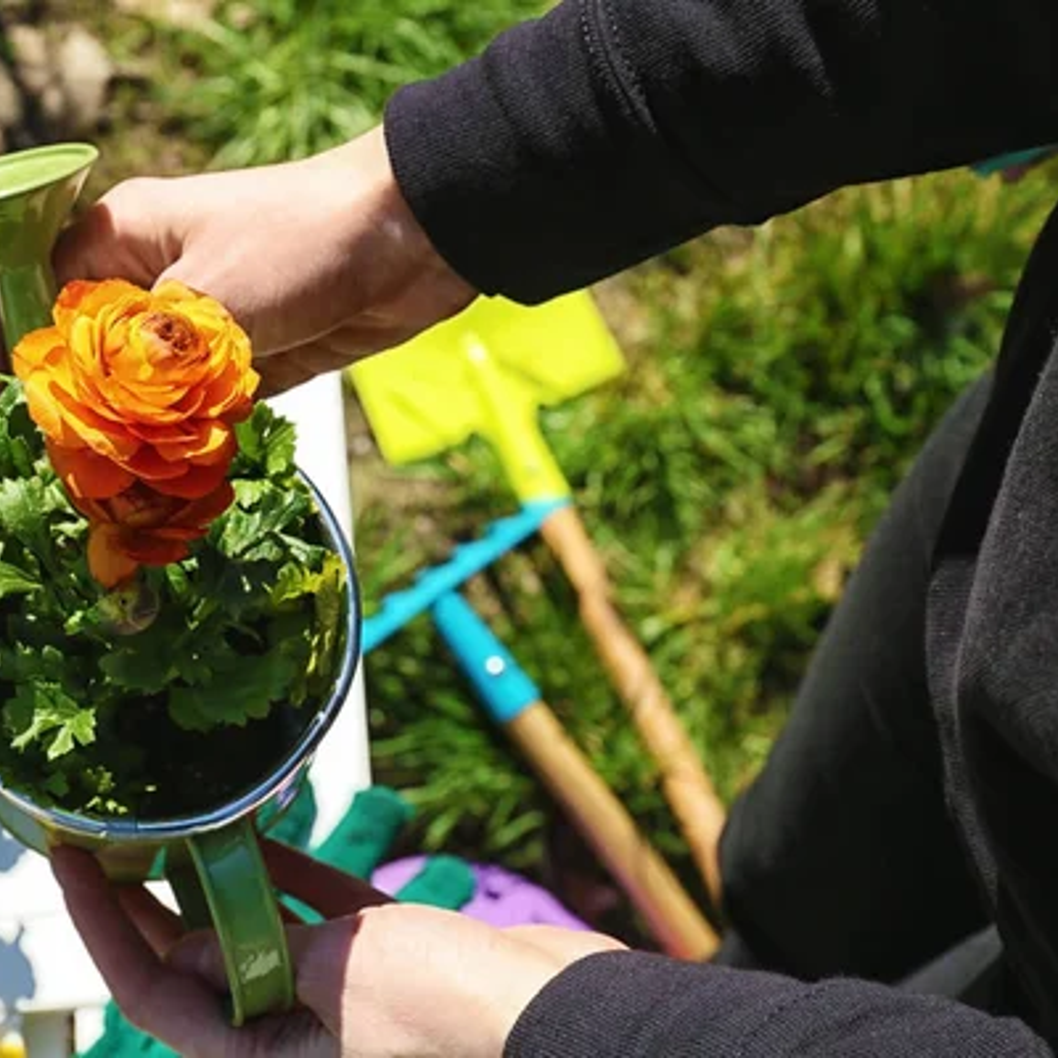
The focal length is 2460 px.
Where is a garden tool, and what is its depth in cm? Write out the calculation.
Position in the image: (501, 408)
Edges: (453, 318), (718, 890)
Size in the image = √((718 − 453)² + (890 − 318)²) = 630 px
Real size ≈ 35.1 cm
Depth = focal length × real size ÷ size in the image = 2460 × 35.1 ÷ 630 = 137.1 cm
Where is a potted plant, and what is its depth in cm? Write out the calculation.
Position in the image: (130, 599)
Edges: (62, 292), (236, 1017)
Size in the image = √((236 − 62)² + (1017 − 292)²) = 746 px
Real size ≈ 23.5 cm
Depth = focal length × real size ÷ size in the image = 2460 × 23.5 ÷ 746 = 77.5 cm
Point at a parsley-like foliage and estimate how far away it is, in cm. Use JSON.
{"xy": [125, 649], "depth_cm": 77.3}
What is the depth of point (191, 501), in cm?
71.9
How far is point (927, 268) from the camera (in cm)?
146.3
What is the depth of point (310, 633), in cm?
80.7
